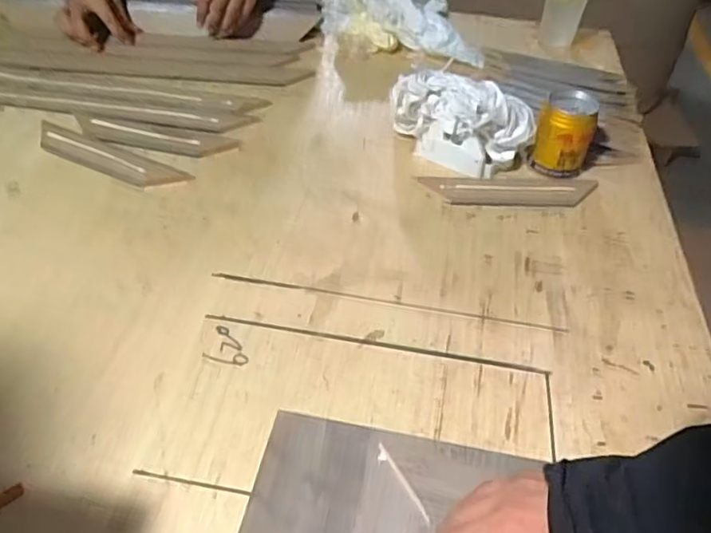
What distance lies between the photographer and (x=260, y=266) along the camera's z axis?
1.892 ft

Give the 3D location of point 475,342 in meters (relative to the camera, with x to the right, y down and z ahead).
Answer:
(0.109, 0.069, 0.524)

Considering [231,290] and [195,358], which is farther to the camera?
[231,290]

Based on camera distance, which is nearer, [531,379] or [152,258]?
[531,379]

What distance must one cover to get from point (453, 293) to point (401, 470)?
0.205 metres

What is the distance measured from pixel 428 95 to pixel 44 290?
44.8 cm

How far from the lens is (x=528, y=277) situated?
58.7 cm

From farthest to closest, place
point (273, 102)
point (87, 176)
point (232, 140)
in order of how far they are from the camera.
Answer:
point (273, 102)
point (232, 140)
point (87, 176)

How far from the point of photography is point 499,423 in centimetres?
46.7

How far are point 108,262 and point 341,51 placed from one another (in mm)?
511

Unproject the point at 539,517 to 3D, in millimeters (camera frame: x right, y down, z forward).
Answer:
(98, 134, 309)

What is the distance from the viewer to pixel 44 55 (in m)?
0.819

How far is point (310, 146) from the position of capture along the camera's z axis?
2.430 ft

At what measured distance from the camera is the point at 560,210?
0.659 meters

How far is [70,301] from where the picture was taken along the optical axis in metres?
0.532

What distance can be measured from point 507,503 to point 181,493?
23.0cm

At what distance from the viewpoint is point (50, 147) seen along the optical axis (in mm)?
677

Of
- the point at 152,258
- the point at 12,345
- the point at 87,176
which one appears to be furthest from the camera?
the point at 87,176

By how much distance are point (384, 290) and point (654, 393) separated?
9.95 inches

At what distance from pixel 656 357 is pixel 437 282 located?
0.677ft

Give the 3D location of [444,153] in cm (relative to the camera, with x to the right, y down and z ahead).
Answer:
(10.8, -13.7, 70.1)

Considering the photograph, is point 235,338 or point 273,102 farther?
point 273,102

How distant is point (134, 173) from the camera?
65.8cm
